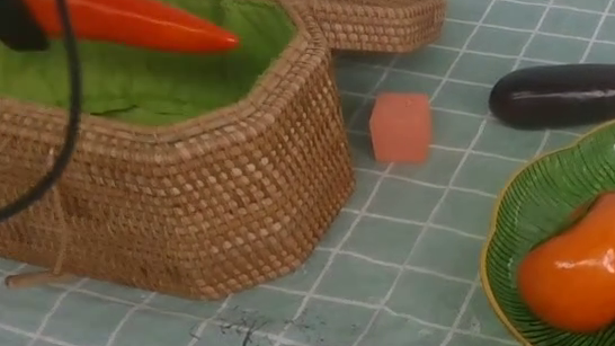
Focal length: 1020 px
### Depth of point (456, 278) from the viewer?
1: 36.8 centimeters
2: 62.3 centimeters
2: 62.3 centimeters

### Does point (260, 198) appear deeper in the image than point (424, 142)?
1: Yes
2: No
2: No

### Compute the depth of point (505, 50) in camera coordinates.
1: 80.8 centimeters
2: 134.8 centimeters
1: 80.8 centimeters

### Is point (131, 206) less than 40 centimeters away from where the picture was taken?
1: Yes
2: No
2: No

